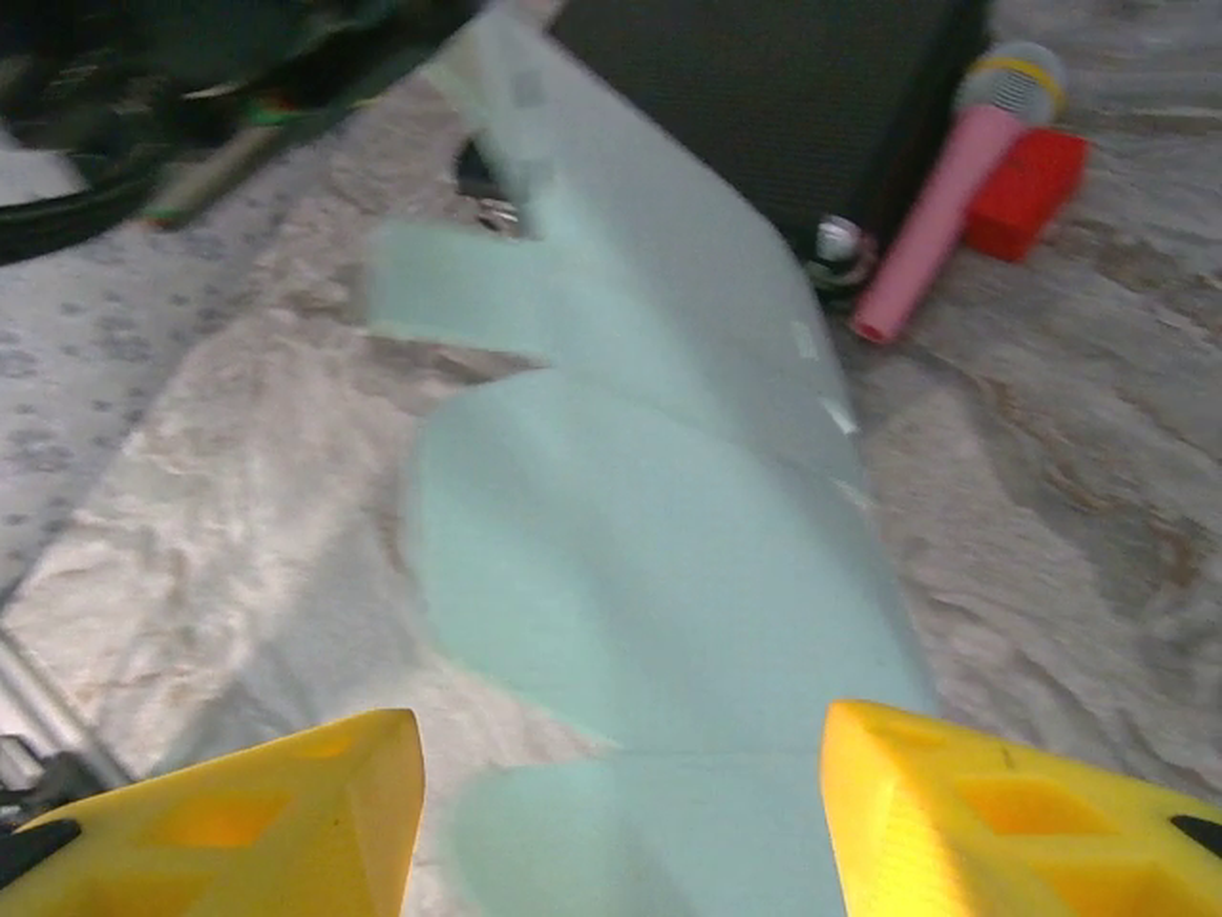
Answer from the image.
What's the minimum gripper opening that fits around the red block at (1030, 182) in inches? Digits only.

1.5

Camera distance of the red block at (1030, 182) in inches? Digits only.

14.6

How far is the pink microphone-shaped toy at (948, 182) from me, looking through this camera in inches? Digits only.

15.2

